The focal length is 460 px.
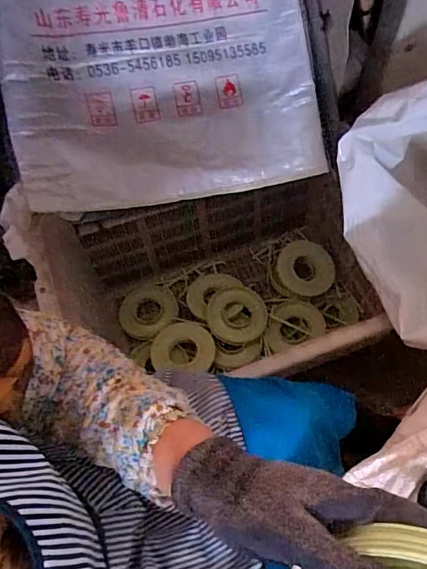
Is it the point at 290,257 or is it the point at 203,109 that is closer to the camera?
the point at 203,109

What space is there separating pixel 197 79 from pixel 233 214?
10.14 inches

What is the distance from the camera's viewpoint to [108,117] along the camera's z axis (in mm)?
863

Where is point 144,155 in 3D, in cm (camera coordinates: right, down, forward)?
(-12.5, -23.4, 86.9)

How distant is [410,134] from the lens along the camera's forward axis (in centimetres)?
67.6

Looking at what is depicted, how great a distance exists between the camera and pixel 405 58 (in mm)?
788

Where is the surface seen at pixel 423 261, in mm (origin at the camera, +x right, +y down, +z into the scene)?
(328, -35, 708)

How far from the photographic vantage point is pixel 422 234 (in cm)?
72.4

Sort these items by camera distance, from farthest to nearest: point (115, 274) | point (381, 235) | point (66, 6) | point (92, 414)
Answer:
point (115, 274) > point (66, 6) > point (381, 235) > point (92, 414)

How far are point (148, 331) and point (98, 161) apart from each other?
0.346 metres

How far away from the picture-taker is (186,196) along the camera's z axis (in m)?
0.871

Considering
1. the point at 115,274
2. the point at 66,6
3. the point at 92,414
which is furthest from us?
the point at 115,274

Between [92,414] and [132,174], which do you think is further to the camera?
[132,174]

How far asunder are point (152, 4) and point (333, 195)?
0.471 metres

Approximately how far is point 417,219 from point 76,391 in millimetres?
595

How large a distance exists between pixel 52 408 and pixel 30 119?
24.20 inches

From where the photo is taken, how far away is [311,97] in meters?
0.850

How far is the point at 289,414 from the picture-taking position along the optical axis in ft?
1.733

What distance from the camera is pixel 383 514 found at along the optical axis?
0.256 meters

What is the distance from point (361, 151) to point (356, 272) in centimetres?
35.3

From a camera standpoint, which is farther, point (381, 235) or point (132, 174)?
point (132, 174)

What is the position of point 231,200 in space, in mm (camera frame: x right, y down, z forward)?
(38, -165, 932)

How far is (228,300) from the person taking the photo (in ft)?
3.192
